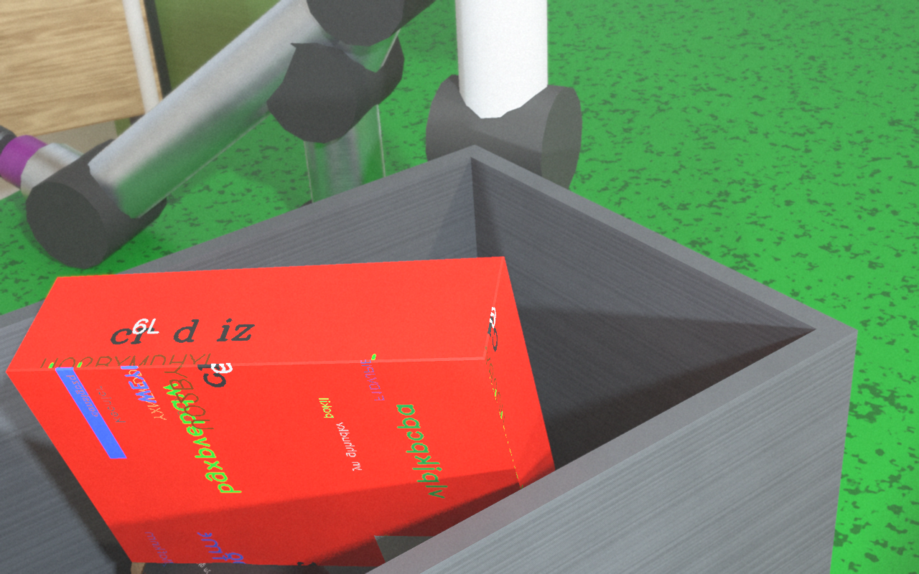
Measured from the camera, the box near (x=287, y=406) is 52 cm away.
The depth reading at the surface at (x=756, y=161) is 126 cm.
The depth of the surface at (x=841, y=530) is 78 cm.
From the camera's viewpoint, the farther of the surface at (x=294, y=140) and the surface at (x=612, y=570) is the surface at (x=294, y=140).
